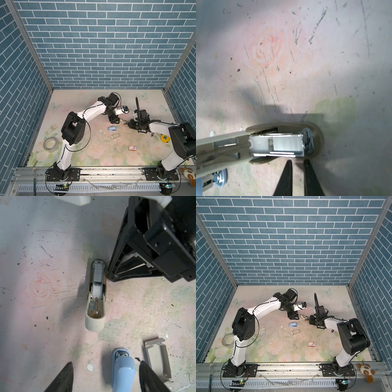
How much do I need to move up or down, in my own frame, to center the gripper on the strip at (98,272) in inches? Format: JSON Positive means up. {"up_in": 2.1}
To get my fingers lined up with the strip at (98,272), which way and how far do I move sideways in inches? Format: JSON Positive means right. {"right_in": -0.3}
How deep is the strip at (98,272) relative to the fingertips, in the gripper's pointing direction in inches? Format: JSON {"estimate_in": 3.9}
